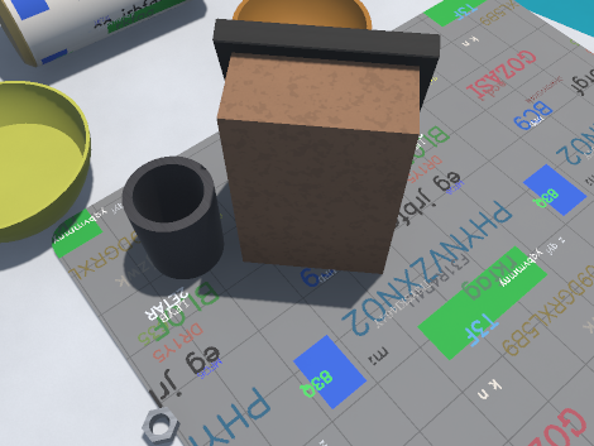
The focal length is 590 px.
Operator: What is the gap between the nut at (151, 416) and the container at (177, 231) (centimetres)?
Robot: 6.2
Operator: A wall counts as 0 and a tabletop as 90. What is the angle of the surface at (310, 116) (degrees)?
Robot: 90
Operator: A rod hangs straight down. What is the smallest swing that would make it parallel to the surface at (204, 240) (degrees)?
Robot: 1
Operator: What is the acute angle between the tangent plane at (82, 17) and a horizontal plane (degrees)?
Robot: 85
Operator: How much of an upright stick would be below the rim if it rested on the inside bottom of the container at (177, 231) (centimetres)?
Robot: 4.5
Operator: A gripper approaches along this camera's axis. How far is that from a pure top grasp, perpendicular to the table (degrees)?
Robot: 32
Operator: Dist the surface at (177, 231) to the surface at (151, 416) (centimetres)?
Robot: 7.7
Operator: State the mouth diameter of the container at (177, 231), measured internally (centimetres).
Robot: 3.1
